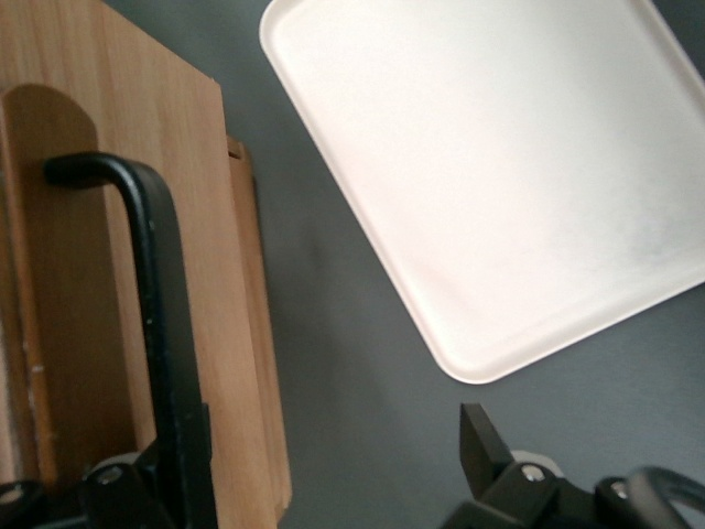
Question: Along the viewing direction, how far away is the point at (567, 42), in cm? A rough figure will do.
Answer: approximately 33 cm

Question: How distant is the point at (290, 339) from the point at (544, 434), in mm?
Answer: approximately 233 mm

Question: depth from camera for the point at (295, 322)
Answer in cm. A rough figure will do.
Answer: approximately 39 cm

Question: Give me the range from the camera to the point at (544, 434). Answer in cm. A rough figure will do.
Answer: approximately 35 cm

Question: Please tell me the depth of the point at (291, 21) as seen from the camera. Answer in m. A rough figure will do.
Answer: approximately 0.38 m

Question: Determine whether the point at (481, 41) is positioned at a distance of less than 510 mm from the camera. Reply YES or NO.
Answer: YES

